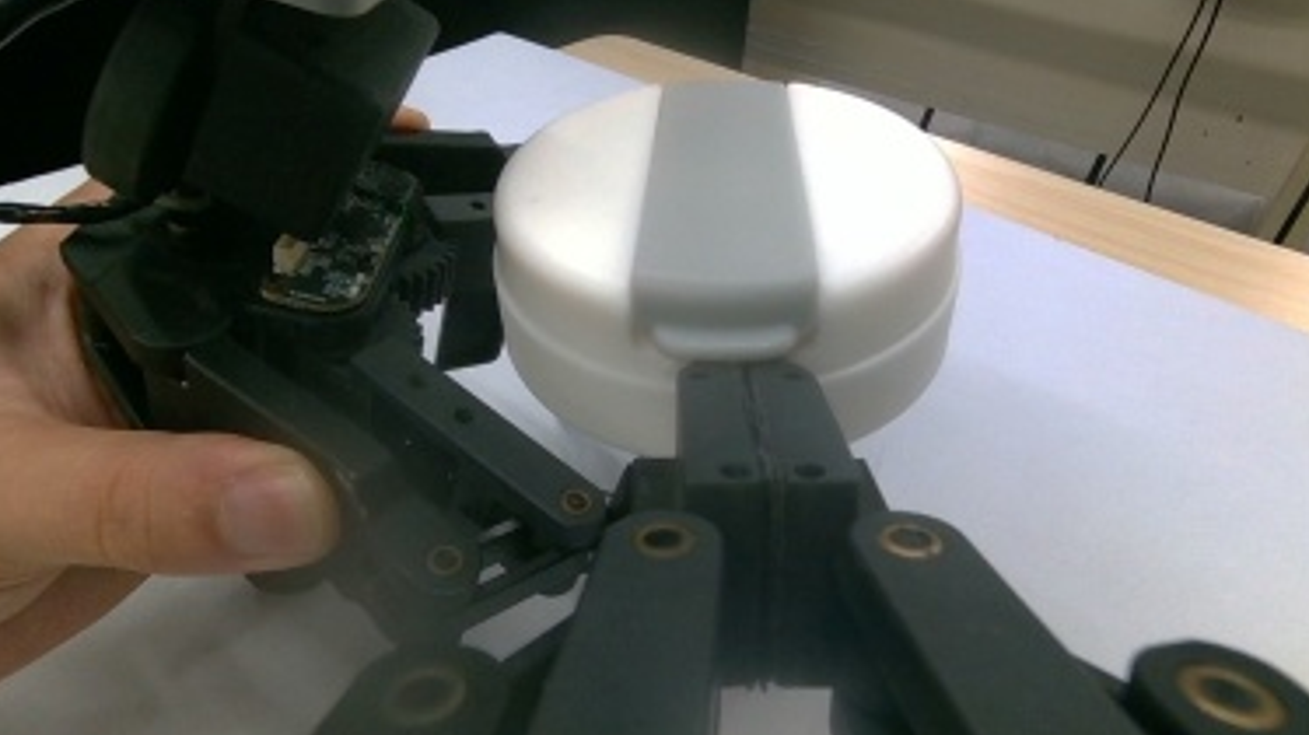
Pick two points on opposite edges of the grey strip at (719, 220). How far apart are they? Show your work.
Real size ≈ 2.2 cm
Opposite edges: (642, 220), (810, 220)
Apparent size = 810 - 642 = 168 px
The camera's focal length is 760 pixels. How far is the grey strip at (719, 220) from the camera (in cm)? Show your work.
Depth = focal length × real size / apparent size = 760 × 2.2 / 168 = 10.0 cm
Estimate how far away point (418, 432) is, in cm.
11.2
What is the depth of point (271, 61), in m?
0.09
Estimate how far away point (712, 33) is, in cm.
122.3
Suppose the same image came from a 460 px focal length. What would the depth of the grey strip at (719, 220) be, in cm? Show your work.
Depth = focal length × real size / apparent size = 460 × 2.2 / 168 = 6.0 cm
